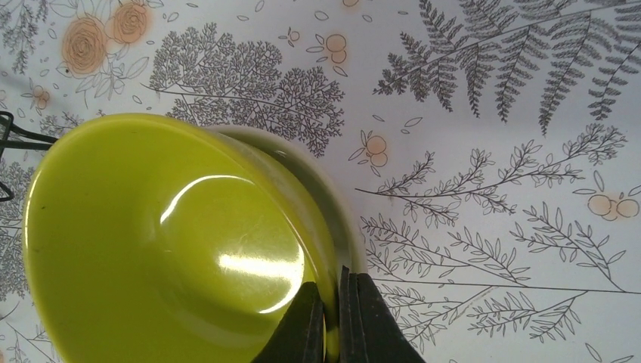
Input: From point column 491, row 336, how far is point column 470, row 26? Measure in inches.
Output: My estimate is 6 in.
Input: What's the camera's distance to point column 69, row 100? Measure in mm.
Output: Its depth is about 226 mm.
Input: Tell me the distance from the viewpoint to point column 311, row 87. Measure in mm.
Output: Point column 311, row 87 sits about 180 mm away.
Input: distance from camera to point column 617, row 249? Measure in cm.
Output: Roughly 14 cm from the viewpoint.
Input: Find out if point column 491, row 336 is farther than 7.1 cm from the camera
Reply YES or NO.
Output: YES
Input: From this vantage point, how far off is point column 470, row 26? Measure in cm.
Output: Around 16 cm.
